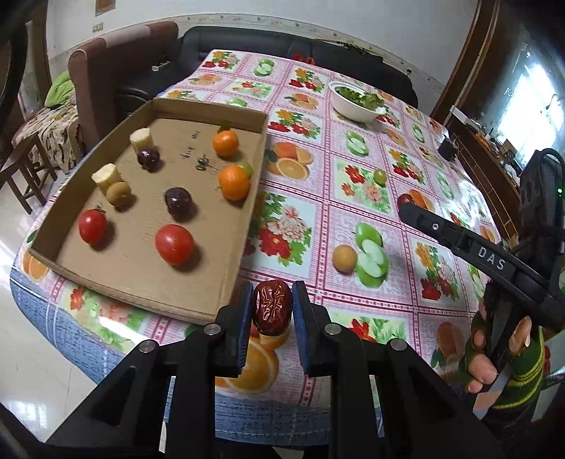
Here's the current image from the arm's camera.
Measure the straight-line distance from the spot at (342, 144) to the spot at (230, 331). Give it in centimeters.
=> 37.0 cm
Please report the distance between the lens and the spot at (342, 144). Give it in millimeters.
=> 359 mm
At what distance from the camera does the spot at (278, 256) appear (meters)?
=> 0.209 m
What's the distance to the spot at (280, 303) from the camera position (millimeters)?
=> 110 mm
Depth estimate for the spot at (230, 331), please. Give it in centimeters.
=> 8.0 cm
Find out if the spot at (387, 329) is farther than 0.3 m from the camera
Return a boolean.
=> False
